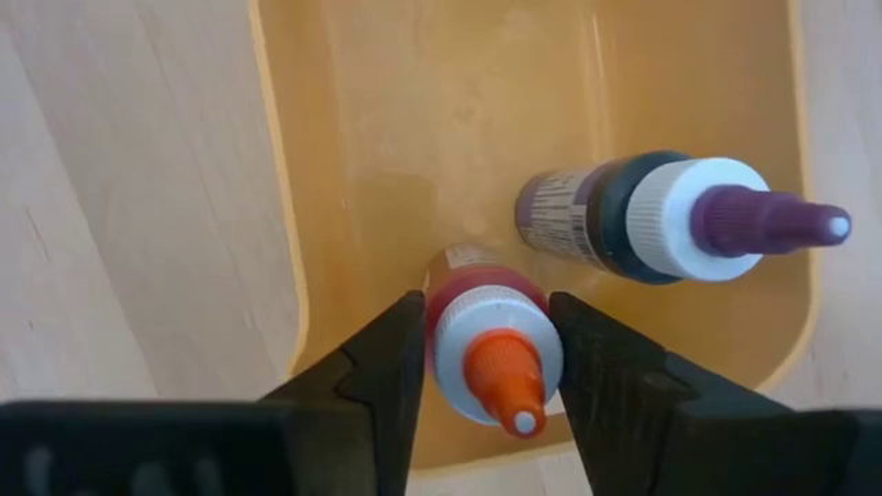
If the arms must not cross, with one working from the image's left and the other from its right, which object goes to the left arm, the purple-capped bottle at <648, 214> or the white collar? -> The white collar
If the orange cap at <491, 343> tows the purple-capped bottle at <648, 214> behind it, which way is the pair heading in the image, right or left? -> Left
